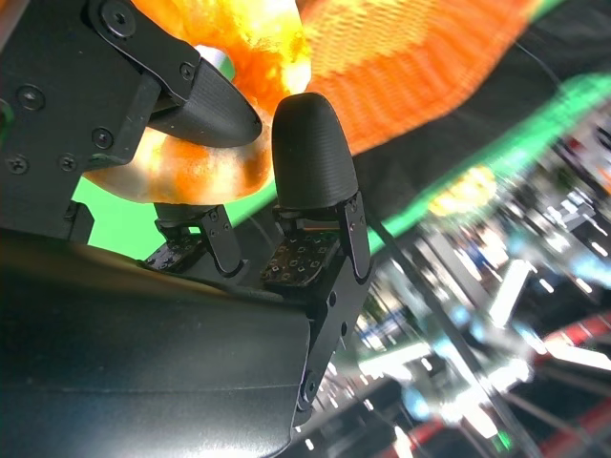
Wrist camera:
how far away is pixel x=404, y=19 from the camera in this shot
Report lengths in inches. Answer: ~15 in
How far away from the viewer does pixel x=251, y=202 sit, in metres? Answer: ~0.57 m
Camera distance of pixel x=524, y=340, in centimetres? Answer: ~144 cm
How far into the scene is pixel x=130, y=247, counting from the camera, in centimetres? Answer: ~47 cm
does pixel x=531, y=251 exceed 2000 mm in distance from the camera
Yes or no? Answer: no
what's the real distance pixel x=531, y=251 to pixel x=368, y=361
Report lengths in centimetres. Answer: ~68 cm
